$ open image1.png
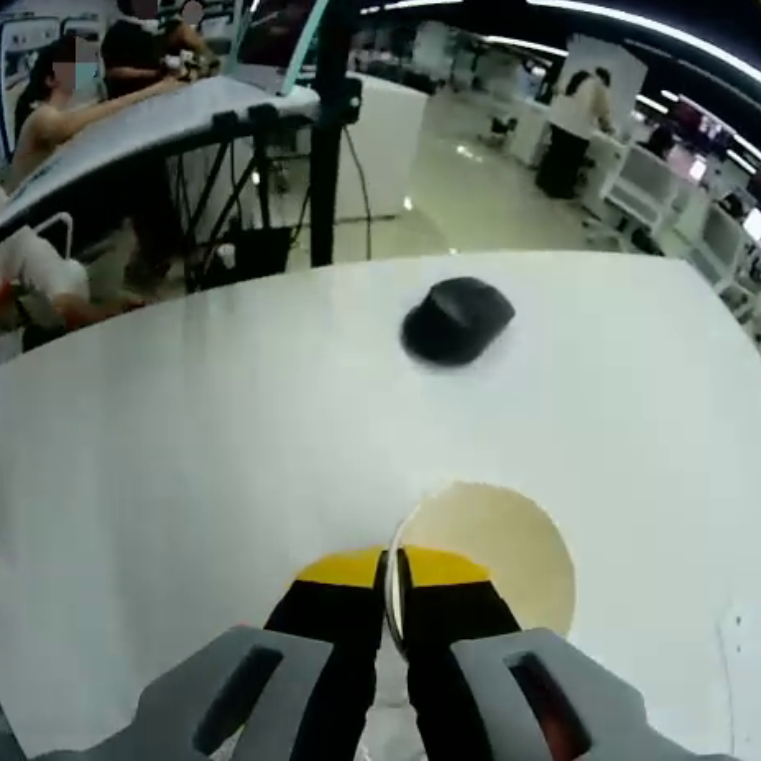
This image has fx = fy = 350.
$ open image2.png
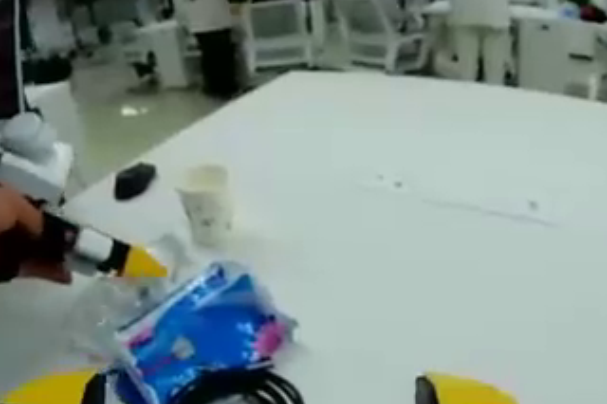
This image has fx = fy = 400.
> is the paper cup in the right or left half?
Left.
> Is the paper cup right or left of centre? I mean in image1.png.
Right.
